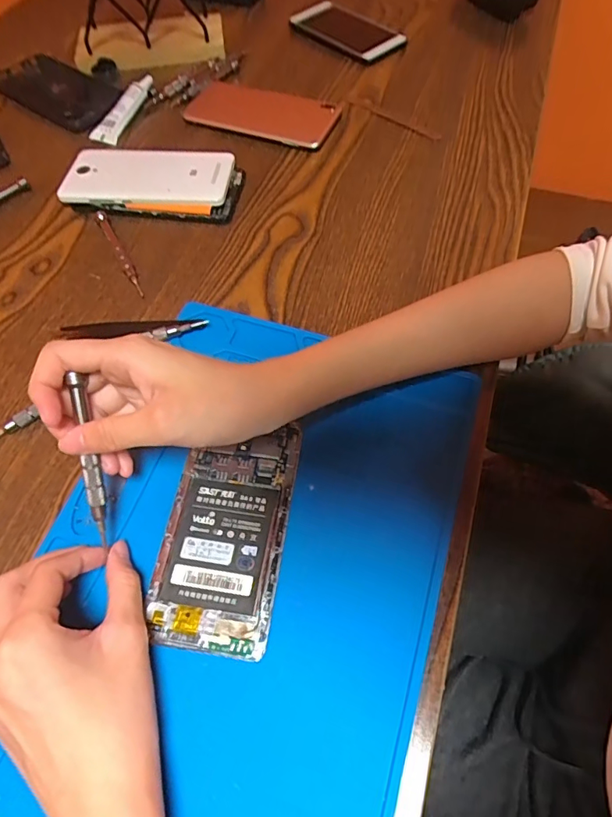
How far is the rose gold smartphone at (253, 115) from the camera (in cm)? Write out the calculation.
Edge pixels: (195, 97), (333, 129)
True size across the line of sight ≈ 14.4 cm
Size in pixels = √((333 - 195)² + (129 - 97)²) = 142 px
Focal length ≈ 480 px
Distance = focal length × true size / size in pixels = 480 × 14.4 / 142 = 48.7 cm
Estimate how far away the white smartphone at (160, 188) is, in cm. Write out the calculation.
Edge pixels: (62, 180), (237, 186)
True size across the line of sight ≈ 16.2 cm
Size in pixels = √((237 - 62)² + (186 - 180)²) = 175 px
Distance = focal length × true size / size in pixels = 480 × 16.2 / 175 = 44.4 cm
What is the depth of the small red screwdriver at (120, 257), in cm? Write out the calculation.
Edge pixels: (97, 211), (143, 297)
True size across the line of sight ≈ 8.2 cm
Size in pixels = √((143 - 97)² + (297 - 211)²) = 98 px
Distance = focal length × true size / size in pixels = 480 × 8.2 / 98 = 40.2 cm
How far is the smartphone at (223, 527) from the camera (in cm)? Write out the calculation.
Edge pixels: (293, 423), (252, 661)
True size across the line of sight ≈ 14.4 cm
Size in pixels = √((293 - 252)² + (661 - 423)²) = 242 px
Distance = focal length × true size / size in pixels = 480 × 14.4 / 242 = 28.6 cm
